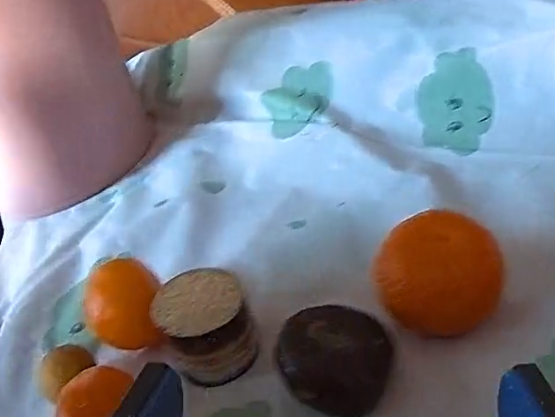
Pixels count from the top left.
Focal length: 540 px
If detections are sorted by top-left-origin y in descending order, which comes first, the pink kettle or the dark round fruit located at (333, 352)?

the dark round fruit

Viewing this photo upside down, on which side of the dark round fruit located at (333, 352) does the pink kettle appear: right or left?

right

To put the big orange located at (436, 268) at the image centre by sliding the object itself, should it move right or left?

left

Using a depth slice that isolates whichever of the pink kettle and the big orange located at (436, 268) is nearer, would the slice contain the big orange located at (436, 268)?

yes

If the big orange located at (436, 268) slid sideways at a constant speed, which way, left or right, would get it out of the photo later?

left

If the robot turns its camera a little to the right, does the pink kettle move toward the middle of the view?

no

